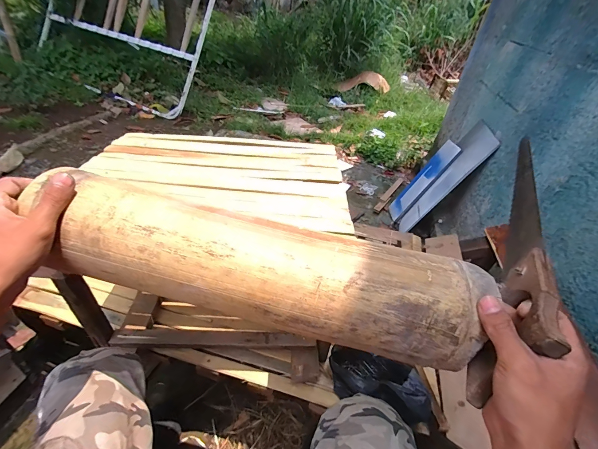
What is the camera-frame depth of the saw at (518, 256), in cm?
34.6
